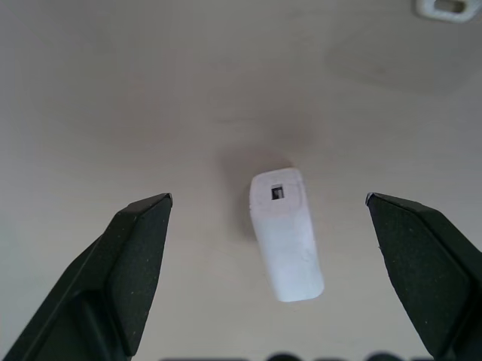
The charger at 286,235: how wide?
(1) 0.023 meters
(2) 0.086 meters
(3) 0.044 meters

1

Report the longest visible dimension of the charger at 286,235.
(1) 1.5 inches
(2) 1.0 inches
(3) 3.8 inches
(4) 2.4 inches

4

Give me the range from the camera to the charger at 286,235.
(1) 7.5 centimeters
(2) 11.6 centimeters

2

